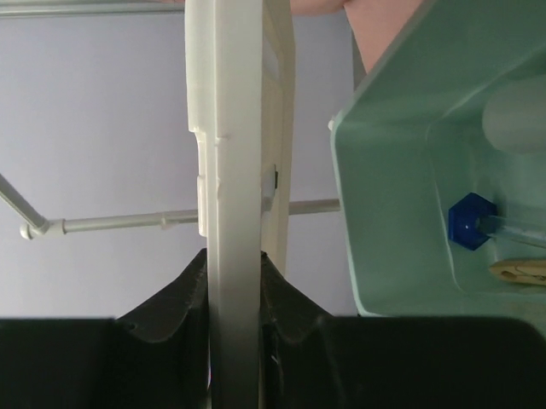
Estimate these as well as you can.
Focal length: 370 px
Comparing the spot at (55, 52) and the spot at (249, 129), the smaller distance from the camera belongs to the spot at (249, 129).
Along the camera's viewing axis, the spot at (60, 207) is 0.682 metres out.
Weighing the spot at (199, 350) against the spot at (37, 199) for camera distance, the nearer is the spot at (199, 350).
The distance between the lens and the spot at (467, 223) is 0.370 metres.
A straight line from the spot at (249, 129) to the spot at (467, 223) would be 0.343 metres long.
